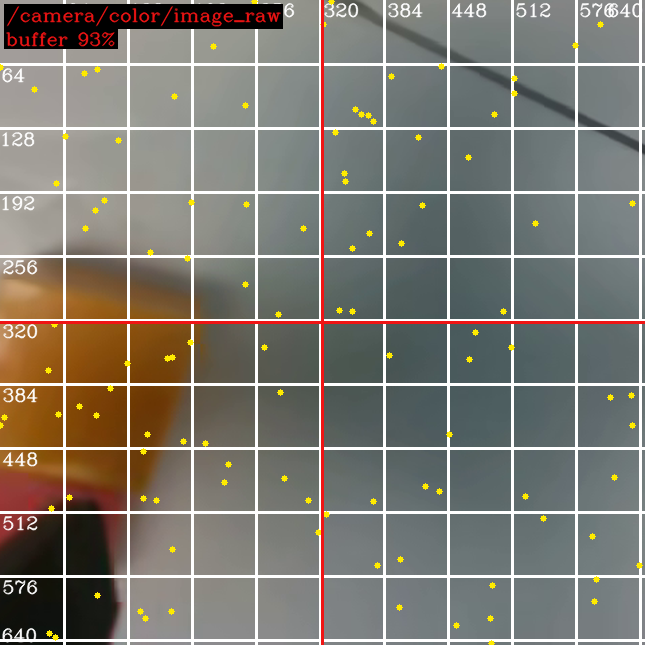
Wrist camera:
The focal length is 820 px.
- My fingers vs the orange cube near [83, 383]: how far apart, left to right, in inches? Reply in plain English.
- Close to 2.4 inches to the left.
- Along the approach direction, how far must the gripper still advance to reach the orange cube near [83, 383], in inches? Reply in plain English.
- Roughly 2.2 inches.
